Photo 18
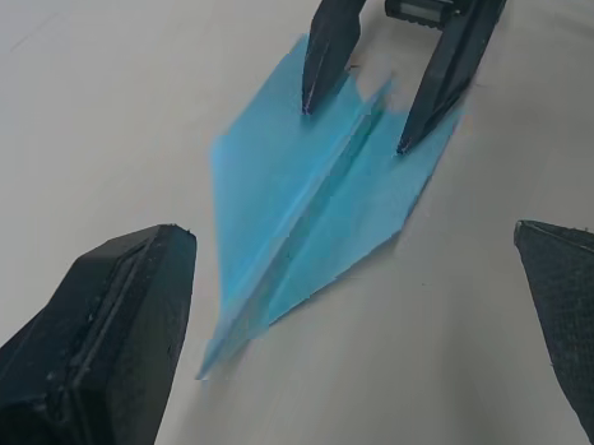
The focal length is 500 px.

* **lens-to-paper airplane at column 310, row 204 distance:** 8.1 inches
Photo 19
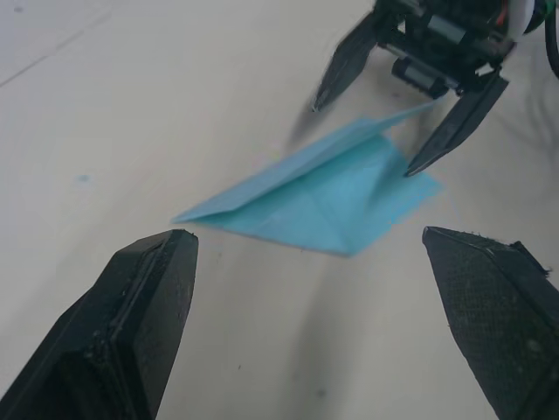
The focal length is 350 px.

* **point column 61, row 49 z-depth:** 9.8 inches
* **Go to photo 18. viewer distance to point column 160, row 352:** 3.1 inches
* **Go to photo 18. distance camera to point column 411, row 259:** 7.6 inches
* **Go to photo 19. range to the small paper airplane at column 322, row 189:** 8.2 inches
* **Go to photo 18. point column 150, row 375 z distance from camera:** 3.0 inches
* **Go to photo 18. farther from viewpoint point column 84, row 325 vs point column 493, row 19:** point column 493, row 19
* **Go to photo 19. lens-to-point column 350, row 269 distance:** 7.4 inches
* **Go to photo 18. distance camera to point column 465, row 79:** 7.8 inches
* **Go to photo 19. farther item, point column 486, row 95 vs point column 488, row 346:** point column 486, row 95
